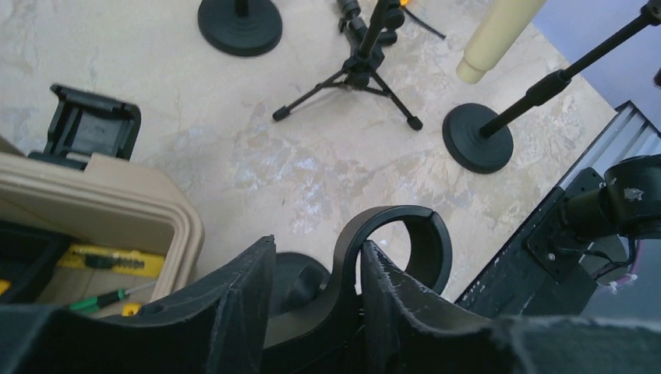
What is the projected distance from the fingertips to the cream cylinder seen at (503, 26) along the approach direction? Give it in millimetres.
About 182 mm, forward only.
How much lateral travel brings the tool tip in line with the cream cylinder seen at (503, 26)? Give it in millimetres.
About 138 mm to the right.
